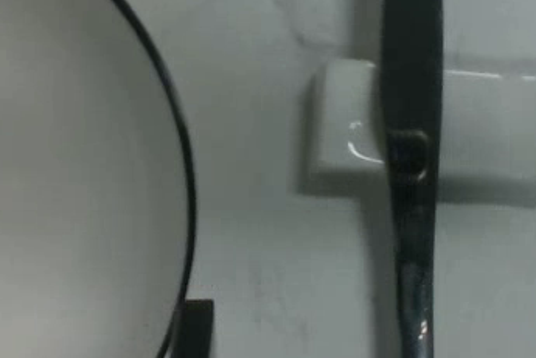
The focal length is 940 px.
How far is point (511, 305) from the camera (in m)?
0.263
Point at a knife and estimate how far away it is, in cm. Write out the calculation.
Pixel: (410, 70)
Edges: (386, 141), (439, 141)
Size in pixels = 439 - 386 = 53 px
Real size ≈ 1.4 cm
Depth = focal length · real size / size in pixels = 940 · 1.4 / 53 = 24.8 cm
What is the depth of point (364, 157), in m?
0.254
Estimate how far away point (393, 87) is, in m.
0.249
